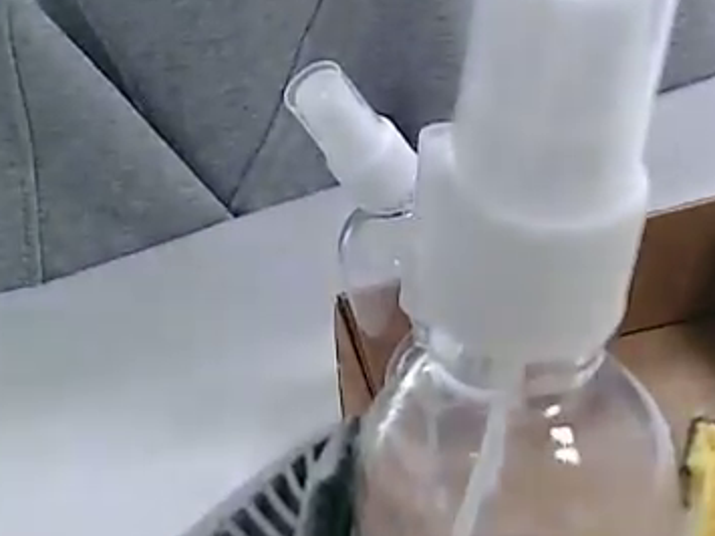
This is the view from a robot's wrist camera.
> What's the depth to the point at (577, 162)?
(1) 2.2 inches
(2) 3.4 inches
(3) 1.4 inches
2
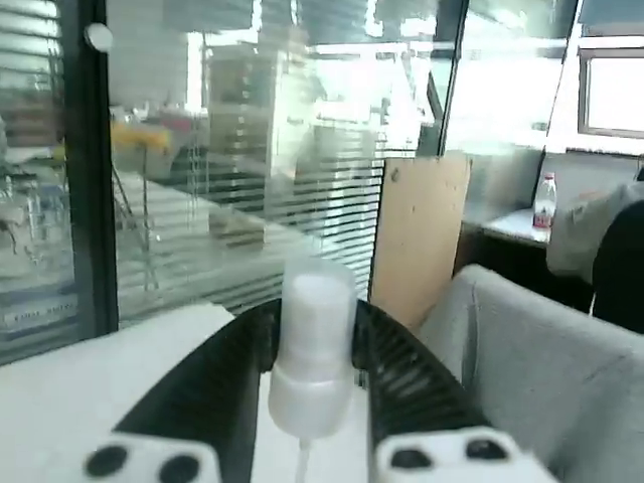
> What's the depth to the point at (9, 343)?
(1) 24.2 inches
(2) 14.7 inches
1
